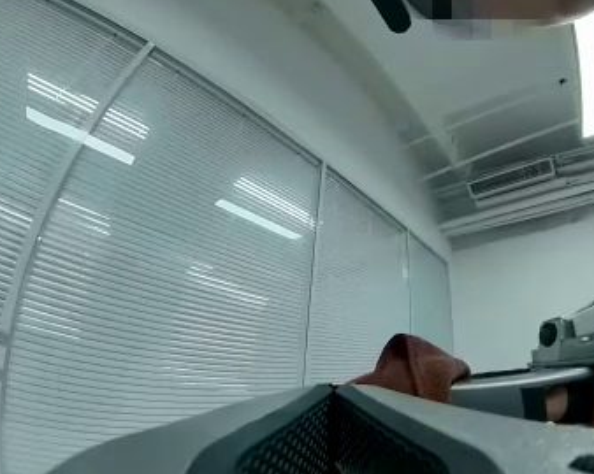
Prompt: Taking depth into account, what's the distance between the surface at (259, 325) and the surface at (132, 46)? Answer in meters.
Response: 1.30 m

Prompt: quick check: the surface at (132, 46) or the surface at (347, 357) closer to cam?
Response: the surface at (132, 46)

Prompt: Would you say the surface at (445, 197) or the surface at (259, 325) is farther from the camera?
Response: the surface at (445, 197)

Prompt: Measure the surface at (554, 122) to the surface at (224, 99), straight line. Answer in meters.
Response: 3.22 m

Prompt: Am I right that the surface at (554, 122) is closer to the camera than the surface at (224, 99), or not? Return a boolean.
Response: false

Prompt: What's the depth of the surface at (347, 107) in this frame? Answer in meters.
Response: 2.03 m

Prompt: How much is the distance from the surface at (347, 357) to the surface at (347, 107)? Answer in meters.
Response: 1.86 m

